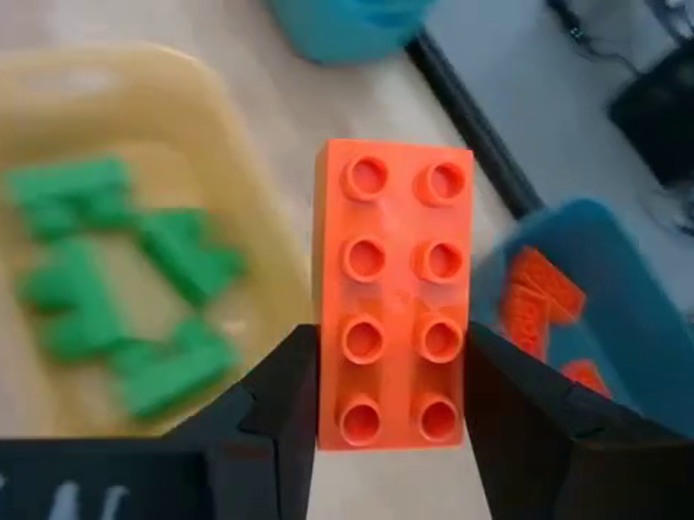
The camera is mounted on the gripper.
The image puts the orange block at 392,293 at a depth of 10 centimetres.
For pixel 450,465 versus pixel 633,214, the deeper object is pixel 633,214.
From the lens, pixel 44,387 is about 23 centimetres away.
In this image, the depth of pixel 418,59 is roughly 47 centimetres.
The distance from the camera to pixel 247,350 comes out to 29 centimetres.
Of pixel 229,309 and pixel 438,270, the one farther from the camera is pixel 229,309.
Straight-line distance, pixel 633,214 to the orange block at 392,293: 226 centimetres.
